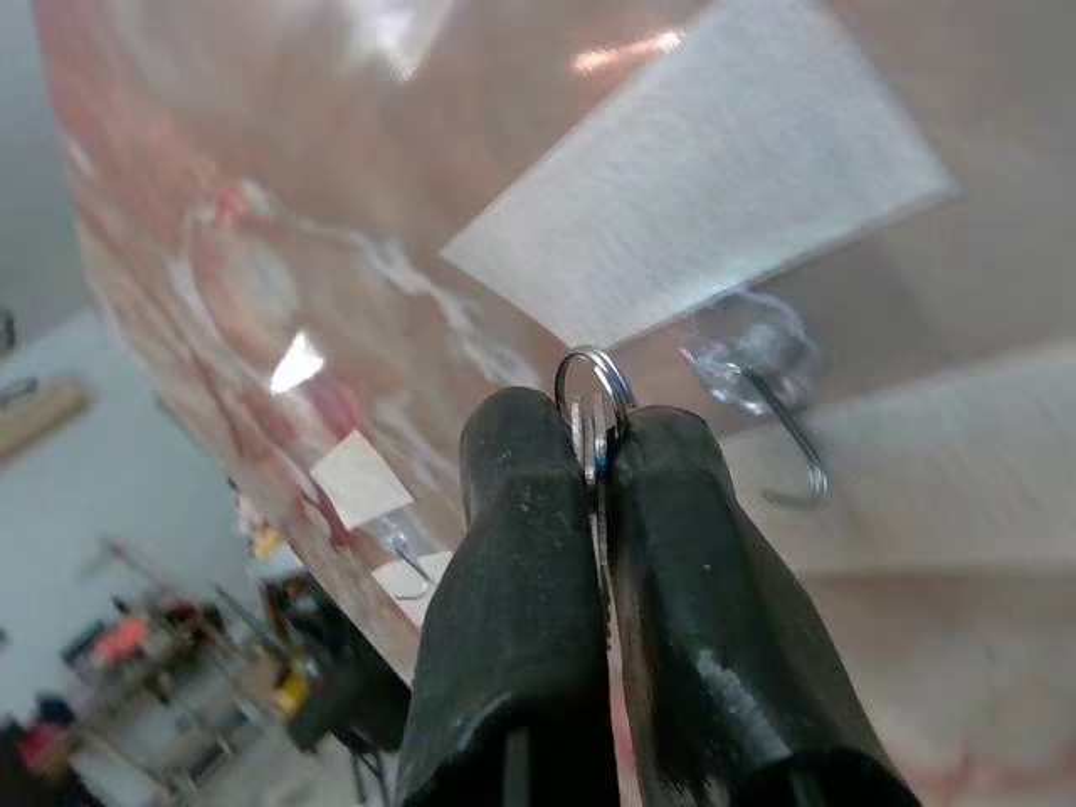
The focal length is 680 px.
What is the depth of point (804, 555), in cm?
13.2
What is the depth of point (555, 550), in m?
0.067
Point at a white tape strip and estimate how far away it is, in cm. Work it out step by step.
Position in the image: (706, 187)
Edge pixels: (635, 78), (730, 290)
Apparent size = sqrt((730 - 635)**2 + (290 - 78)**2) = 232 px
Actual size ~ 3.5 cm
Depth = focal length * actual size / apparent size = 680 * 3.5 / 232 = 10.3 cm
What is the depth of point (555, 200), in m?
0.120
